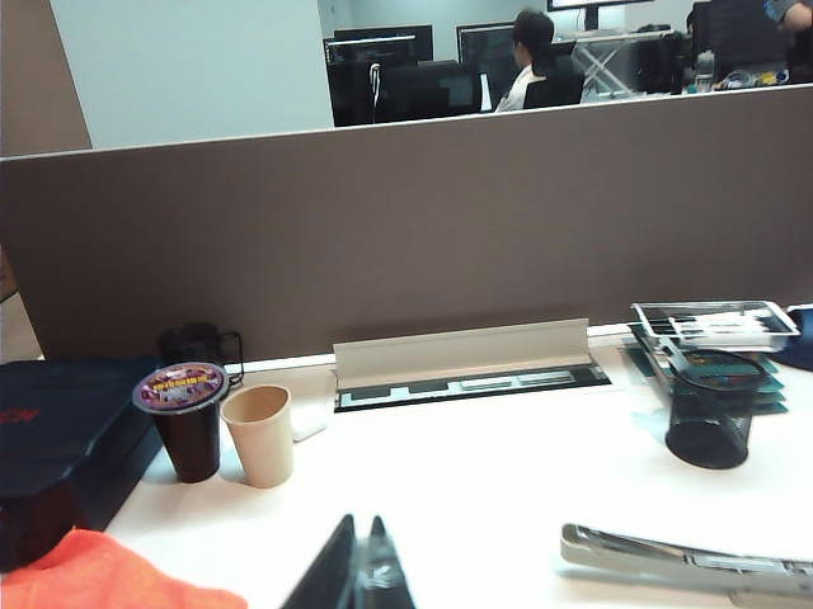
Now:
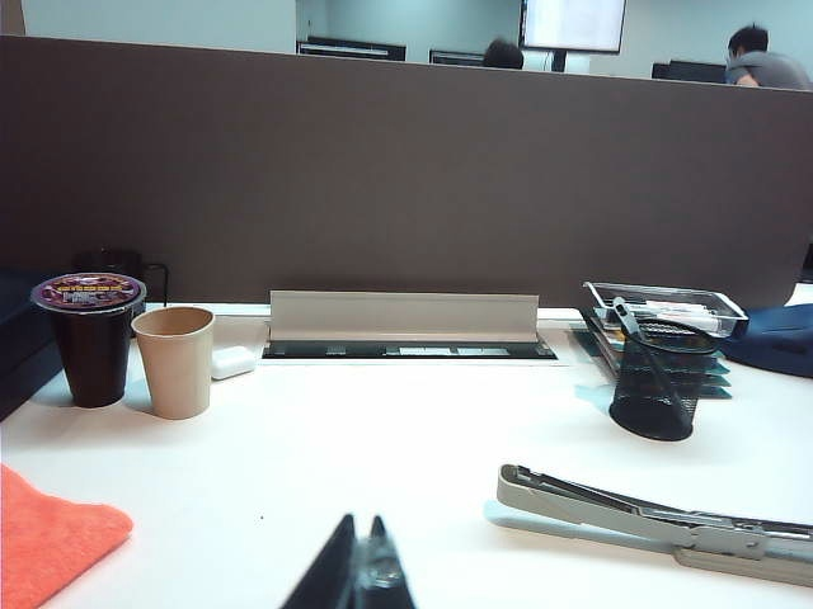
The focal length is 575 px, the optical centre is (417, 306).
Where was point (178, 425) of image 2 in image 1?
[270, 493]
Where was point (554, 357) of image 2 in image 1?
[608, 381]
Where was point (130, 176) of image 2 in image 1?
[197, 260]
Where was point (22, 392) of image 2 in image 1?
[135, 473]
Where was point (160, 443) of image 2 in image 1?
[258, 515]
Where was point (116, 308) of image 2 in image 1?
[206, 402]
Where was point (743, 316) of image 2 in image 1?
[795, 331]
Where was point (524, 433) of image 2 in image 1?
[583, 473]
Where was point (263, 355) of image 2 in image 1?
[334, 409]
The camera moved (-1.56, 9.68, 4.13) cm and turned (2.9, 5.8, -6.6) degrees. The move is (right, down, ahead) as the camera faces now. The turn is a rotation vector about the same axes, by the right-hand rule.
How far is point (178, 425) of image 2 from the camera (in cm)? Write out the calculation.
Same point in image 1: (270, 493)
Lens distortion: small
With the camera's turn undone = (270, 493) rotated by (-2.9, -5.8, 6.6) degrees = (179, 510)
Shift in y = 510 - 425 = 85 px
Pixels from centre = 510 - 306 = 204 px
Depth = (focal length · move down - pixels from centre · move ahead) / shift = (575 · 9.68 - 204 · 4.13) / 85 = (5566 - 842.52) / 85 = 4723.48 / 85 = 55.6 cm
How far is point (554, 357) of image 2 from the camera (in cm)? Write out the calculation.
Same point in image 1: (608, 381)
Lens distortion: small
With the camera's turn undone = (608, 381) rotated by (-2.9, -5.8, 6.6) degrees = (535, 426)
Shift in y = 426 - 357 = 69 px
Pixels from centre = 426 - 306 = 120 px
Depth = (focal length · move down - pixels from centre · move ahead) / shift = (575 · 9.68 - 120 · 4.13) / 69 = (5566 - 495.6) / 69 = 5070.4 / 69 = 73.5 cm
